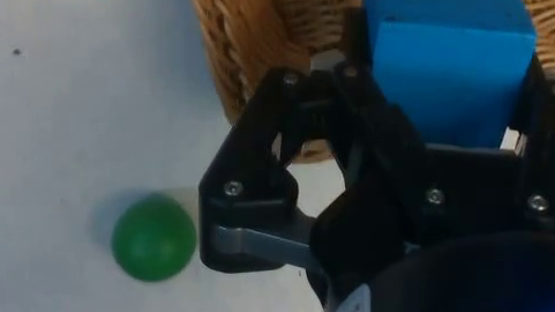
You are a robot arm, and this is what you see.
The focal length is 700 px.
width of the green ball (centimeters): 4.3
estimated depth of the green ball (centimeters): 35.9
